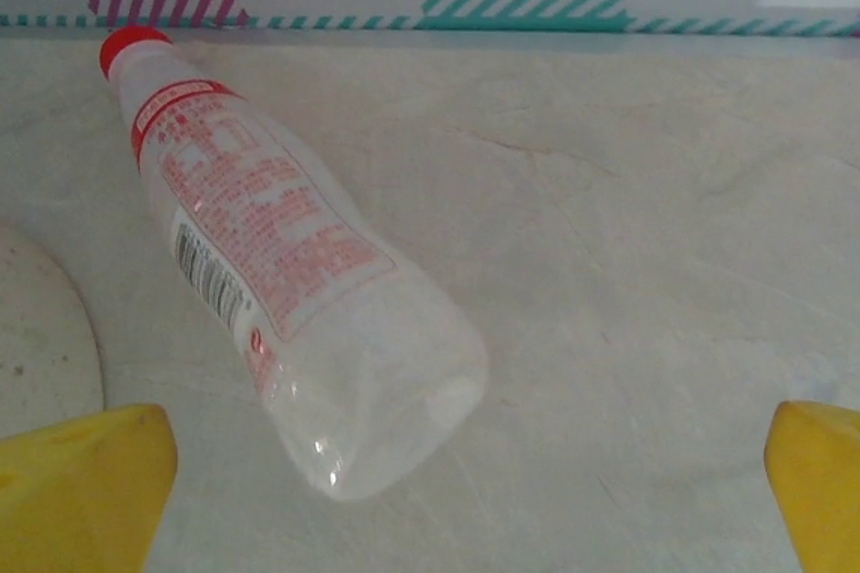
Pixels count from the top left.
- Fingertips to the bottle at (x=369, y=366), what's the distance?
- 50 millimeters
